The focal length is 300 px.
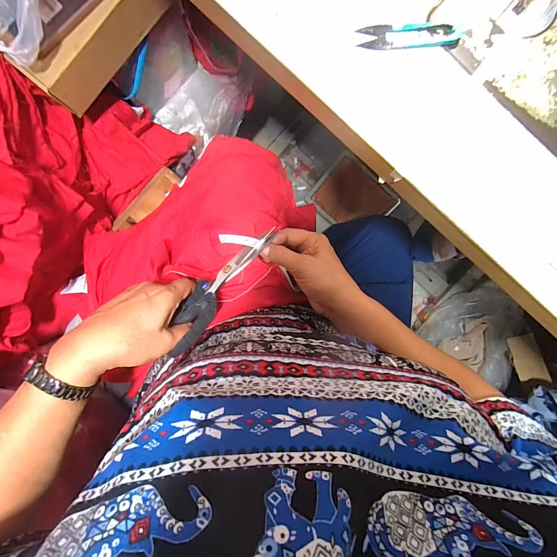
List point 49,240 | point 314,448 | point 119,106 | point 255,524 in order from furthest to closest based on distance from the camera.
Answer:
point 119,106 > point 49,240 > point 314,448 > point 255,524

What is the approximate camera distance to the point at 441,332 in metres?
0.95

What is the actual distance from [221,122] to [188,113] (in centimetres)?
7.5

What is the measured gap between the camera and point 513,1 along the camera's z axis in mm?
289

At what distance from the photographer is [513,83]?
0.970ft

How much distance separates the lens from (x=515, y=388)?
89.8 centimetres

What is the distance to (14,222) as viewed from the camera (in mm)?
351

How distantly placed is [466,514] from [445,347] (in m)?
0.90

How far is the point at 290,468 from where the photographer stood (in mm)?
149

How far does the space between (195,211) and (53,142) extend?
23.3 centimetres

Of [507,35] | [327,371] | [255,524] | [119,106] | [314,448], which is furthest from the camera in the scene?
[119,106]

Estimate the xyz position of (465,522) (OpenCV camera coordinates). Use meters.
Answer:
(0.107, 0.140, 0.170)

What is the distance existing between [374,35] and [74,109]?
1.391 feet

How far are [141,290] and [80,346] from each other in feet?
0.24

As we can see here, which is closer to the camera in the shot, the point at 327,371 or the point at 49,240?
the point at 327,371

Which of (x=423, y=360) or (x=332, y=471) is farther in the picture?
(x=423, y=360)

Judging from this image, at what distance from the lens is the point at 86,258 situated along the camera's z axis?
503 mm

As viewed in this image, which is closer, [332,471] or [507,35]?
[332,471]

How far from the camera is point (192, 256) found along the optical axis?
0.42m

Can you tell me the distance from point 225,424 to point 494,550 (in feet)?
0.52

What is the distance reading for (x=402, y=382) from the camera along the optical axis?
214mm

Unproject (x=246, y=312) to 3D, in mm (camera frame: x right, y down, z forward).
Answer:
(-40, 42, 369)

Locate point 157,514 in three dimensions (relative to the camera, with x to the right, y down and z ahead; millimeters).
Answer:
(-55, 107, 134)
